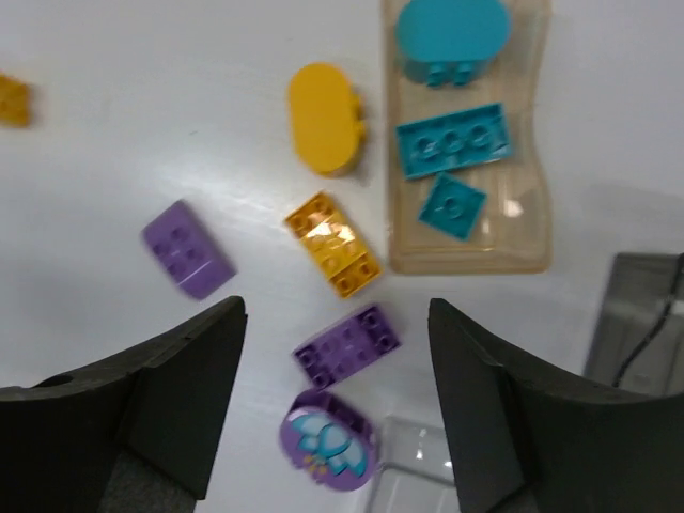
If the image is turned a quarter turn counterclockwise, does the purple flat brick @ (346, 344) end up lower or higher than the purple rounded brick @ (188, 248)?
higher
To check whether a tray fits between them, you run a ruler from the purple flat brick @ (346, 344) toward the purple rounded brick @ (188, 248). Which way in the picture does it point, right or left?
left
If pixel rows were numbered from the bottom of the photo upward, which of the purple flat brick @ (346, 344) or the purple rounded brick @ (188, 248) would sit on a higher-numbered row?
the purple rounded brick
